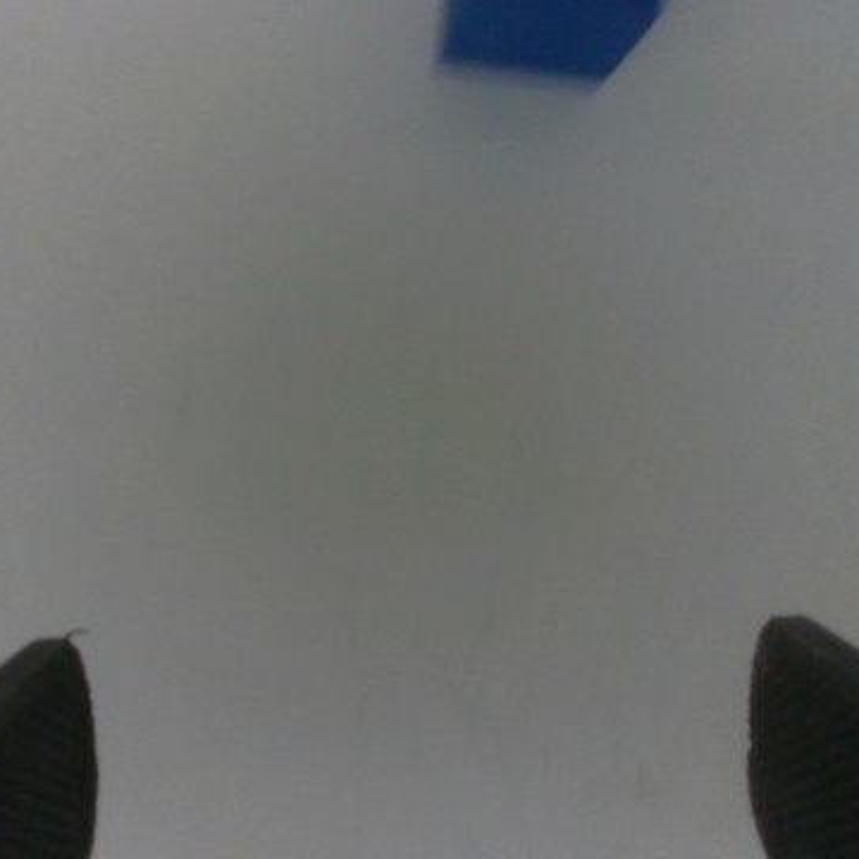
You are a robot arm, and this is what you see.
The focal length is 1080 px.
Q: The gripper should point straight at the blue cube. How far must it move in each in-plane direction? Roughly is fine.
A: right: 4 centimetres and up: 6 centimetres
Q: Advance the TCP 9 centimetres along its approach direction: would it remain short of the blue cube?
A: yes
